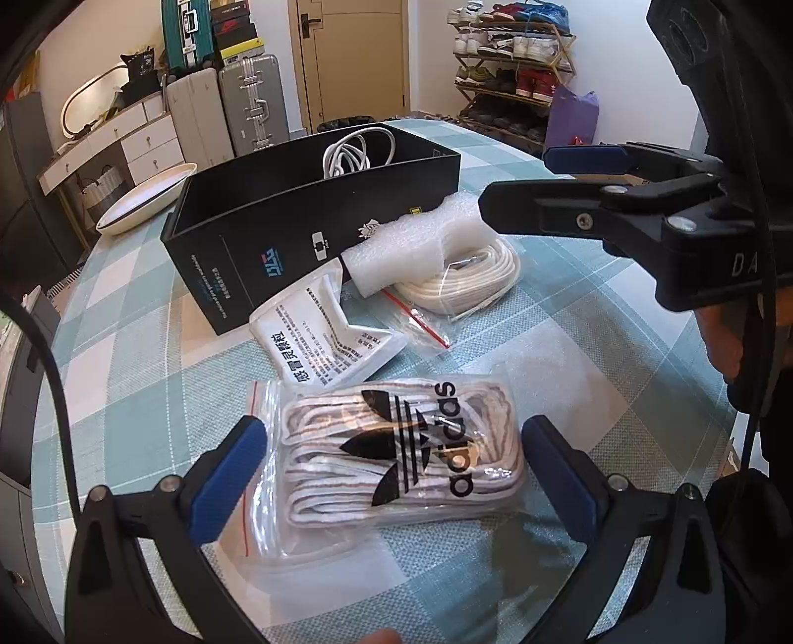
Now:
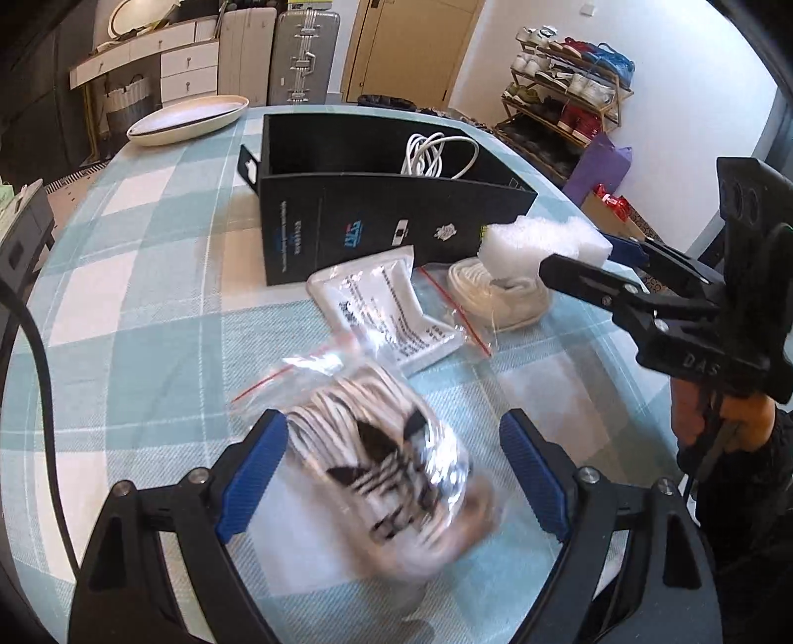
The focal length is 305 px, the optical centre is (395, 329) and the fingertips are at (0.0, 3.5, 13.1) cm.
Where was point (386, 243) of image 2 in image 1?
[312, 262]
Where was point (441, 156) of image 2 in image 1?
[367, 156]
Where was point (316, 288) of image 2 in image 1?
[254, 326]
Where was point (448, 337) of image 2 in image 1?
[383, 342]
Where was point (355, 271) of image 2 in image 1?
[285, 299]
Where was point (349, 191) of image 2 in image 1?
[247, 224]
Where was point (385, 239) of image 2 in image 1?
[309, 257]
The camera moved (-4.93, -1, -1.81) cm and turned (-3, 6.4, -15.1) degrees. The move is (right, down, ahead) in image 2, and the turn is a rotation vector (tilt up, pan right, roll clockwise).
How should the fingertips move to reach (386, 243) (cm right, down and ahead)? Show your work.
Same point in image 1: (312, 262)
Lens distortion: small
Without the rotation = (312, 262) rotated by (3, -6.4, 15.1) degrees = (297, 218)
Parallax in x = 297 − 386 = -89 px
Pixels from centre = 297 − 395 = -98 px
Depth = (focal length × move right − pixels from centre × move ahead) / parallax = (305 × (-4.93) − (-98) × (-1.81)) / (-89) = (-1503.65 − 177.38) / (-89) = -1681.03 / (-89) = 18.9 cm
Right of the camera ≈ -0.6 cm
Down from the camera ≈ -5.5 cm
From the fingertips = (right, down, depth) − fingertips = (-0.6, -5.5, 18.9) − (0.0, 3.5, 13.1) = (-0.6, -9.0, 5.8) cm
Between the fingers? no
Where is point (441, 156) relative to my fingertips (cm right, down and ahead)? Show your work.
Same point in image 1: (367, 156)
Lens distortion: noticeable, but triangulation still works here
Without the rotation = (367, 156) rotated by (3, -6.4, 15.1) degrees = (382, 127)
Parallax in x = 382 − 441 = -59 px
Pixels from centre = 382 − 395 = -13 px
Depth = (focal length × move right − pixels from centre × move ahead) / parallax = (305 × (-4.93) − (-13) × (-1.81)) / (-59) = (-1503.65 − 23.53) / (-59) = -1527.18 / (-59) = 25.9 cm
Right of the camera ≈ 4.5 cm
Down from the camera ≈ -16.8 cm
From the fingertips = (right, down, depth) − fingertips = (4.5, -16.8, 25.9) − (0.0, 3.5, 13.1) = (4.5, -20.3, 12.8) cm
Between the fingers? no
